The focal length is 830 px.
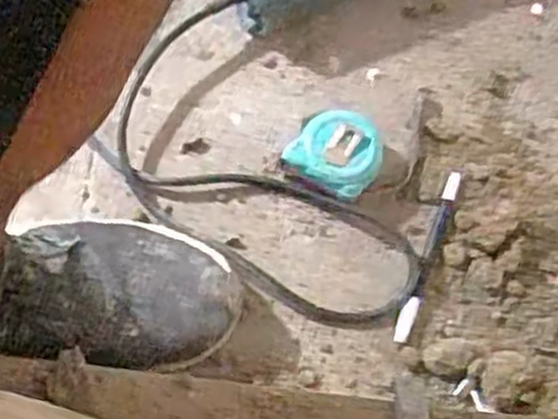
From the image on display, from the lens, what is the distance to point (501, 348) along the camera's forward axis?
25.03 inches

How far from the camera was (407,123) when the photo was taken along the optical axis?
0.702m

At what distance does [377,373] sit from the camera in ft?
2.039

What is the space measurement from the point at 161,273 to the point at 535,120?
0.338m

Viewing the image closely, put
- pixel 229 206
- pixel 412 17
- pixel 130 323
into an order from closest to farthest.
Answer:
pixel 130 323, pixel 229 206, pixel 412 17

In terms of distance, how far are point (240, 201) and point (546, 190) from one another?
245 mm

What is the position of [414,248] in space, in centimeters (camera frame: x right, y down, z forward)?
(10.5, 3.1, 66.1)

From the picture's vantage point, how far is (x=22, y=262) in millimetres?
538

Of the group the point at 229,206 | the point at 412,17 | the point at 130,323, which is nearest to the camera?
the point at 130,323

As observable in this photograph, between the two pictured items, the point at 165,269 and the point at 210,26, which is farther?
the point at 210,26

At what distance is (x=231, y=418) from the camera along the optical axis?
0.517 meters

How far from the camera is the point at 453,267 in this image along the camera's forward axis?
65.5 centimetres

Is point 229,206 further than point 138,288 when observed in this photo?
Yes

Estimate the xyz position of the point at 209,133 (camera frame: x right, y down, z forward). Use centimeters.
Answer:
(-5.7, -6.1, 67.9)

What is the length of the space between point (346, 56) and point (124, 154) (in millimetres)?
202

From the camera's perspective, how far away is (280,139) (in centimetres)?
68.1

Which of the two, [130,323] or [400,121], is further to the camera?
[400,121]

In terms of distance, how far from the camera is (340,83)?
70.8 centimetres

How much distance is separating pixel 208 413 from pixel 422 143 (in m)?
0.301

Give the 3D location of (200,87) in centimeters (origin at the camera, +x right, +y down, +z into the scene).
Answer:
(-6.5, -10.0, 69.4)

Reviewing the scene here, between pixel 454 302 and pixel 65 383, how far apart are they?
1.000ft

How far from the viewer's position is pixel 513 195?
2.246 ft

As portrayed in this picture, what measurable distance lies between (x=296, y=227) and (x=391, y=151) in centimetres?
10.1
